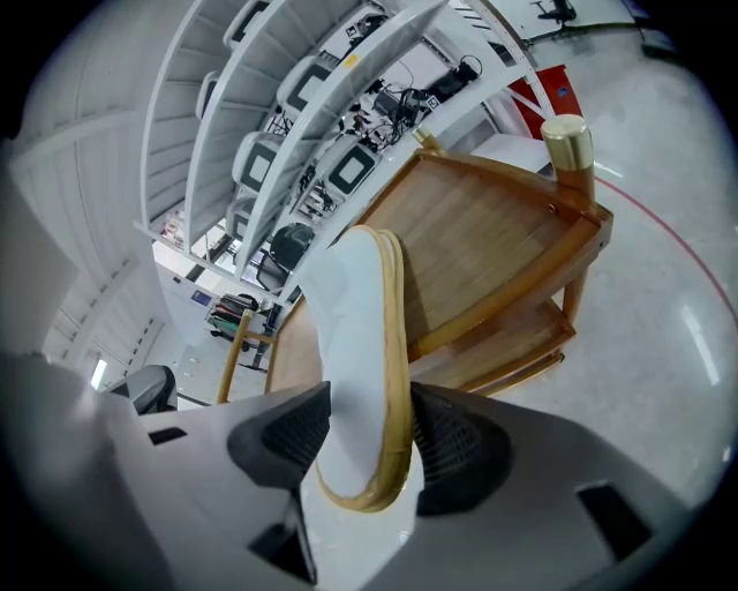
* **depth margin the spot at pixel [393, 187] over the table seen at [486, 230]:** 16.4 centimetres.
* **the spot at pixel [265, 308] camera distance:** 427.2 centimetres.
* **the spot at pixel [226, 245] z-depth:** 446.6 centimetres.
